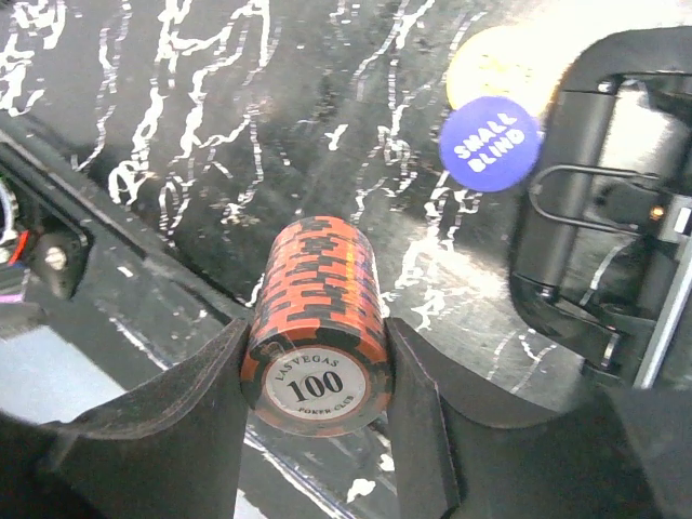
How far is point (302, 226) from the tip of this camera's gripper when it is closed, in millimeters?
33

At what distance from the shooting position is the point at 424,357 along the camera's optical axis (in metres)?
0.104

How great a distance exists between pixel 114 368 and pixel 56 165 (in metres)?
0.173

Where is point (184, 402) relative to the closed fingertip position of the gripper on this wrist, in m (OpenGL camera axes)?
(-0.013, -0.005, 0.070)

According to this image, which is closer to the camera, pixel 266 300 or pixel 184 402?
pixel 184 402

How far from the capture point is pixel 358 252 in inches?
6.12

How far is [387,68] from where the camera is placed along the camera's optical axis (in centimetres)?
25.3

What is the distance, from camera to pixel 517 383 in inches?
10.54

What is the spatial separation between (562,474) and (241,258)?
0.288 metres

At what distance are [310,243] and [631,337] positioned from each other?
14.6 cm

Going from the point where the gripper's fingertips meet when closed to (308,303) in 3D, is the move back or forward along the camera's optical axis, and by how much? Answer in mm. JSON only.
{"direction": "back", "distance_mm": 29}

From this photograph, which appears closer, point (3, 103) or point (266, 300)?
point (266, 300)

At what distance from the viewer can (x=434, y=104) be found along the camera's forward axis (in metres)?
0.249

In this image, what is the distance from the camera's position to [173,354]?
1.188ft

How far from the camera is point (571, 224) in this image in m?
0.216

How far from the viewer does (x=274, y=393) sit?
0.396 feet

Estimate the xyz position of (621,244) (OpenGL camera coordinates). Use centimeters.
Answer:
(13.4, 0.7, -23.3)

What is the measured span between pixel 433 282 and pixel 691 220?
0.410ft

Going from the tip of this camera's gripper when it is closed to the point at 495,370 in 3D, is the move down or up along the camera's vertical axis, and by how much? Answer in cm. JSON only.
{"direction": "down", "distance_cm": 4.4}

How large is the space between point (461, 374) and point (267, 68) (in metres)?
0.238

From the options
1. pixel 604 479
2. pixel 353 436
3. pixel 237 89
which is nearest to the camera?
pixel 604 479

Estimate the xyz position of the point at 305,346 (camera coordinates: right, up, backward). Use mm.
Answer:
(-10, -21, -114)

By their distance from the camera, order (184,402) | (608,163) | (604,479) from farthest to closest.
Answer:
(608,163)
(184,402)
(604,479)

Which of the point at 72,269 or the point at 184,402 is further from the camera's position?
the point at 72,269

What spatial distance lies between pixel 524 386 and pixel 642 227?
0.109m

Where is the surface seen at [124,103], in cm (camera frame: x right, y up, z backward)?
(-15.6, 11.0, -32.2)

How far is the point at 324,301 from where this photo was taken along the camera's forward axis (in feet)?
0.396
